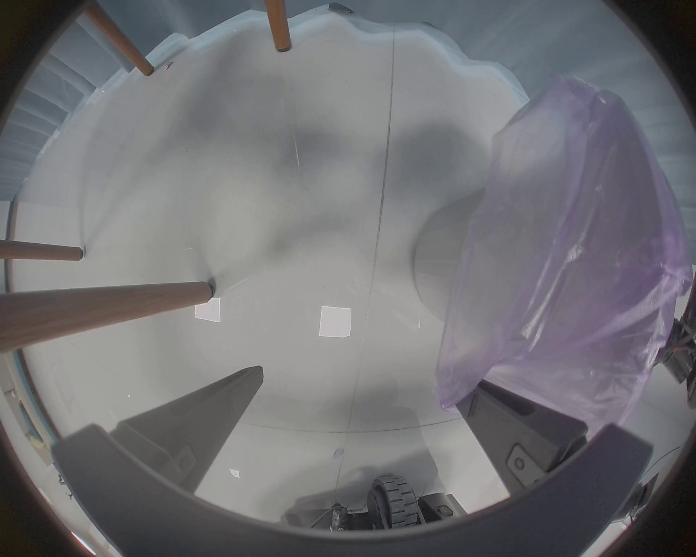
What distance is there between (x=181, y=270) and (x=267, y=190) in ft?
0.54

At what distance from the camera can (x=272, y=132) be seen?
0.660ft

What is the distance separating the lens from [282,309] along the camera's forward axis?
0.760 feet

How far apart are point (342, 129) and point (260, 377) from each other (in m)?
0.29

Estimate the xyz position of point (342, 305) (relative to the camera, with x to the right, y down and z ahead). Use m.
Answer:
(-0.007, 0.035, 0.241)

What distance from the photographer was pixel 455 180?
0.791ft

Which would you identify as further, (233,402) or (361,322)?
(361,322)

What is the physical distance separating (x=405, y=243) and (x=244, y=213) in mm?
212

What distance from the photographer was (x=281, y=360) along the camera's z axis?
0.24 m

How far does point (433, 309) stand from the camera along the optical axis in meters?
0.26

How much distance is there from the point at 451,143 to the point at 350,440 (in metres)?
0.53

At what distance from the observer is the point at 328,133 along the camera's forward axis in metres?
0.21

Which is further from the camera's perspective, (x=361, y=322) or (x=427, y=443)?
(x=427, y=443)

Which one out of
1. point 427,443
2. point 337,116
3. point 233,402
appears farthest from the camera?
point 427,443

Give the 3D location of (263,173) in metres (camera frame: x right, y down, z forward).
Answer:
(-0.108, -0.134, 0.208)

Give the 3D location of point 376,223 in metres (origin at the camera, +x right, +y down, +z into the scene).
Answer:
(0.036, -0.071, 0.234)

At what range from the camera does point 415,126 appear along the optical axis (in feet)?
0.73

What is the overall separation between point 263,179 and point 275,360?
0.788 feet

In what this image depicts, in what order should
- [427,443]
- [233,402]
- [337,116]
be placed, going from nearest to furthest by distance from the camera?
[233,402] < [337,116] < [427,443]

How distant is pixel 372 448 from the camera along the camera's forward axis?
27.9 cm

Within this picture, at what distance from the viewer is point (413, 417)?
280 mm

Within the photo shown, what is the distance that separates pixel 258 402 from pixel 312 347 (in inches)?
5.23
